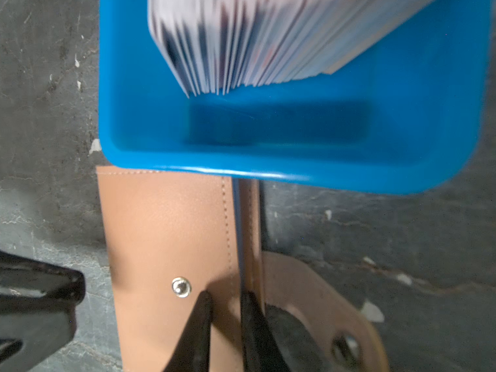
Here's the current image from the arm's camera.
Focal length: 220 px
Query: Would sliding the snap stud at 180,287 a little rightward in the image bring it nearer to the credit cards at 266,31?
A) no
B) yes
Result: B
Query: If you slide a sheet of paper up over the printed photo from its bottom edge, which of the snap stud at 180,287 or the credit cards at 266,31 gets hidden first?
A) the credit cards
B) the snap stud
Result: B
Query: An instruction says 'move ___ from the credit cards at 266,31 to reach the snap stud at 180,287' in the camera's view. Which word would make it wrong, left or right?
A) left
B) right
Result: B
